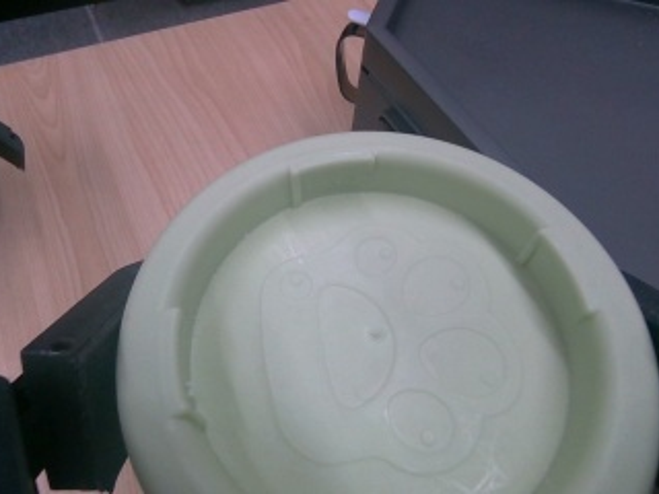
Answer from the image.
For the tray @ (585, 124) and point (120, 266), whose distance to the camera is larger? point (120, 266)
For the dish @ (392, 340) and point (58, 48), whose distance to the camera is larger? point (58, 48)
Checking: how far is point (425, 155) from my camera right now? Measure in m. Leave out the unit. 0.081
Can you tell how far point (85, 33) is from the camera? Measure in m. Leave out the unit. 1.386
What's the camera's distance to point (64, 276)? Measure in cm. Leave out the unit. 28.7
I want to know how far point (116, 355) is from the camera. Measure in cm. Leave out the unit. 6.5
